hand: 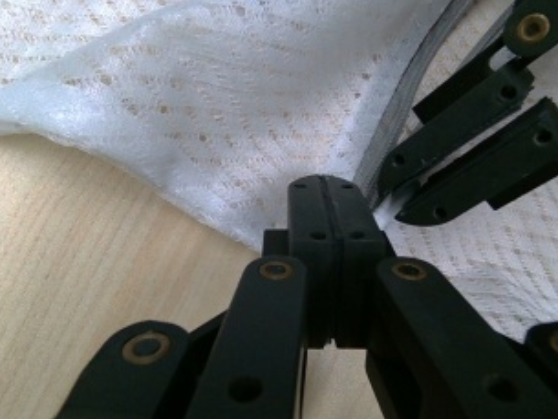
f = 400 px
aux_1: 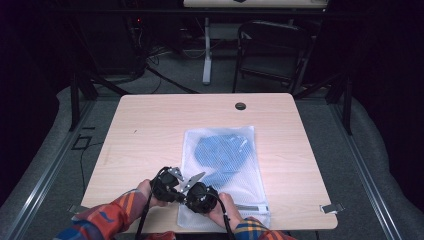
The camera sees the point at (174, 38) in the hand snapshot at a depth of 8.6 cm.
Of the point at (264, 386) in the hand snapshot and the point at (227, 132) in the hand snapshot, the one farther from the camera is the point at (227, 132) in the hand snapshot.
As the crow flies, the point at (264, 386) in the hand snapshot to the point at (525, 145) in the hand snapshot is 7.0 cm.
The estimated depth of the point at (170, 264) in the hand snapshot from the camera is 10.5 cm.
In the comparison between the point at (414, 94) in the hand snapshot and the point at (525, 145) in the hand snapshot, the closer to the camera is the point at (525, 145) in the hand snapshot.
